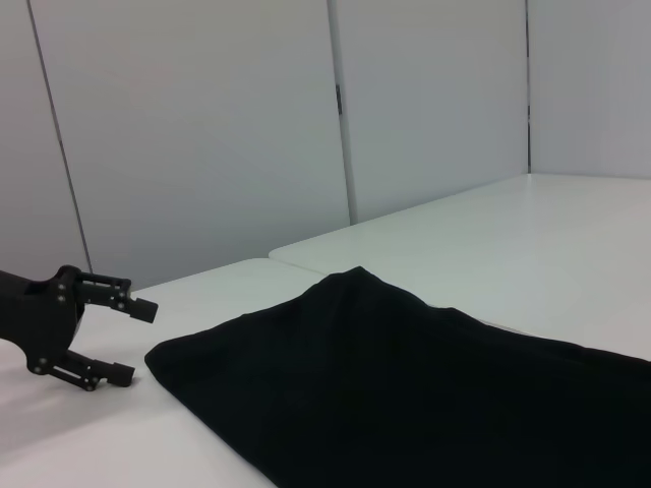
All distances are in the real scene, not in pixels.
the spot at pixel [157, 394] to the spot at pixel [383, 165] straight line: 59.4 centimeters.
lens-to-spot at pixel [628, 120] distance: 96.1 centimeters.
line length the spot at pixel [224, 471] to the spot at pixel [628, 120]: 85.2 centimeters.
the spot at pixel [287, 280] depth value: 72.1 centimeters.
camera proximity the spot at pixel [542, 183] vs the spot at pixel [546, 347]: The spot at pixel [546, 347].
